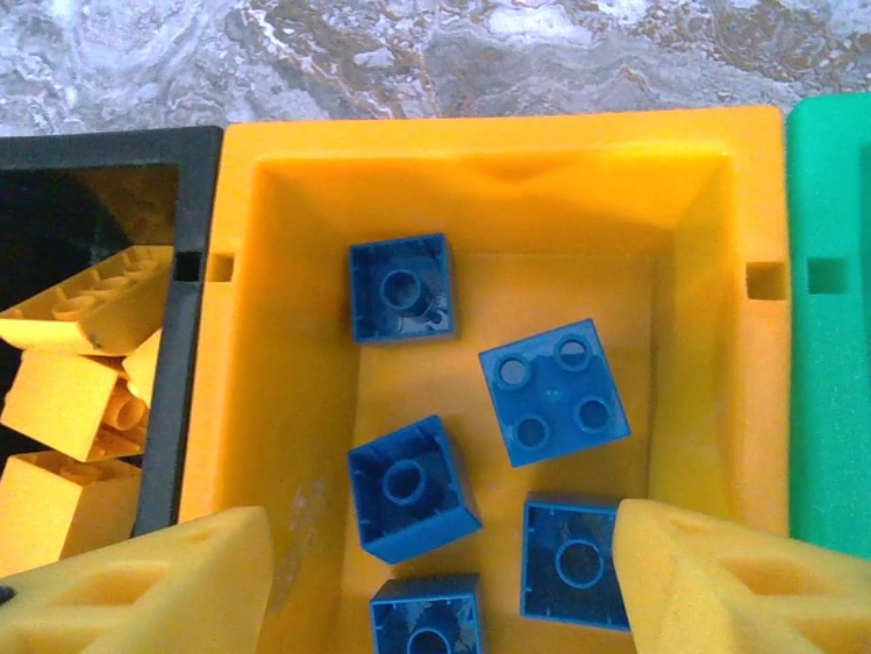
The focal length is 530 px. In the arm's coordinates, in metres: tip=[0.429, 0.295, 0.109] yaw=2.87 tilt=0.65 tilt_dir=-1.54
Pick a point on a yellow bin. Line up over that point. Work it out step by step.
Yellow bin: at (687, 273)
Where the gripper would land: (500, 477)
Gap right in the picture ≈ 0.053 m
Gap up in the picture ≈ 0.053 m
Picture right, in the arm's axes = (cos(yaw), sin(yaw)) = (cos(2.87), sin(2.87)) = (-0.963, 0.268)
Picture up, in the arm's axes = (-sin(yaw), cos(yaw)) = (-0.268, -0.963)
Move = gap right · picture right + gap up · picture up = 0.053 · (-0.963, 0.268) + 0.053 · (-0.268, -0.963) = (-0.065, -0.037) m
Target = tip + move = (0.429, 0.295) + (-0.065, -0.037) = (0.364, 0.258) m
Length of the move = √((-0.065)² + (-0.037)²) = 0.075 m
Already lined up (within 0.02 m)? 0.075 ≥ 0.02, so no
